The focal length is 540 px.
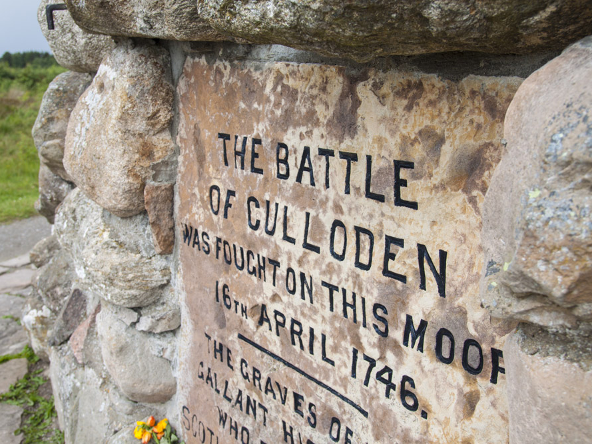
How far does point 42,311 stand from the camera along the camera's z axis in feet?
9.10

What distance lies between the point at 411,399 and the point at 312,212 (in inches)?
18.3

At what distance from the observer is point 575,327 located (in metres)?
0.68

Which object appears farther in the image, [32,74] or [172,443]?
[32,74]

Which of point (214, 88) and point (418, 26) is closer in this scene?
point (418, 26)

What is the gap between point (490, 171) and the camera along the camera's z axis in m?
0.92

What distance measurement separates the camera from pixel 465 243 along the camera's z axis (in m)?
0.98

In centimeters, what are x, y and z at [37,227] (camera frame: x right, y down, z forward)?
(-244, 6, 509)

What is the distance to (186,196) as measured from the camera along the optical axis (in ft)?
5.82

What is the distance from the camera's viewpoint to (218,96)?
154 cm

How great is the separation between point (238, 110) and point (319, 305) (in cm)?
57

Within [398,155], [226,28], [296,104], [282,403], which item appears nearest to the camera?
[226,28]

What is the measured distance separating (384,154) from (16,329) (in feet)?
9.85

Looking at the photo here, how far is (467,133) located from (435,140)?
7cm

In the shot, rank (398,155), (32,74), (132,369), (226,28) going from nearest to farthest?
1. (226,28)
2. (398,155)
3. (132,369)
4. (32,74)

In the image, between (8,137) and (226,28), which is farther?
(8,137)

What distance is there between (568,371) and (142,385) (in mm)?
1668

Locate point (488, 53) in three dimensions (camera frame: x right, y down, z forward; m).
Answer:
(0.32, -0.28, 0.91)

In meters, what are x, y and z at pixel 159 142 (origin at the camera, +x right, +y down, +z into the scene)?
(-0.44, -0.26, 1.76)

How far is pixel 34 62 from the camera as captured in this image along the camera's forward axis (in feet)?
52.0

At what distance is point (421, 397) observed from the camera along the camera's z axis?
1.10 meters

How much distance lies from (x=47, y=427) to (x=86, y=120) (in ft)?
5.03

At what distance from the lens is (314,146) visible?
1234 mm
